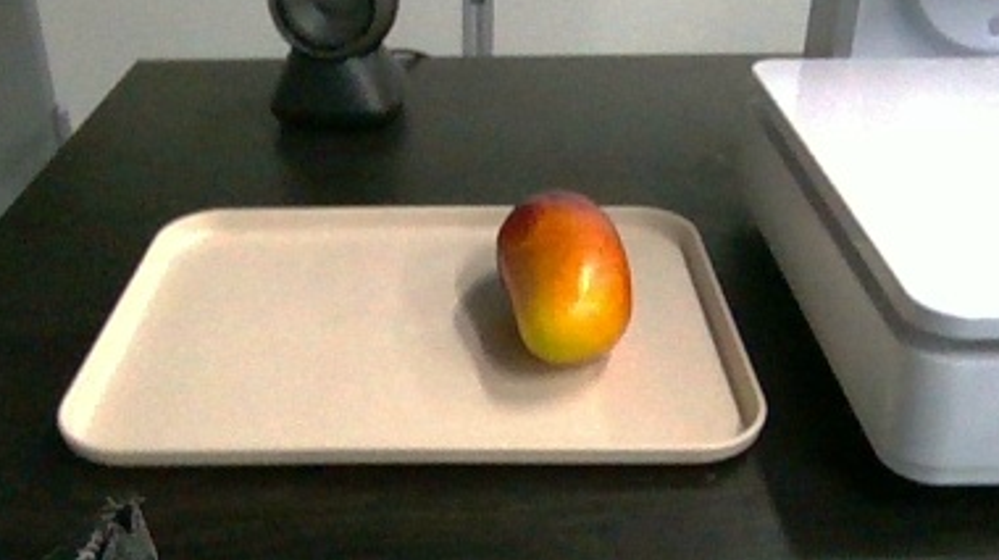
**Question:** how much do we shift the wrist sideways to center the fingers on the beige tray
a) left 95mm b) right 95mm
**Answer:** a)

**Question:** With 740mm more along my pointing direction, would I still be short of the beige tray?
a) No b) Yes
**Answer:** a)

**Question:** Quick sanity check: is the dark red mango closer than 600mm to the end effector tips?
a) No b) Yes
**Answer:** b)

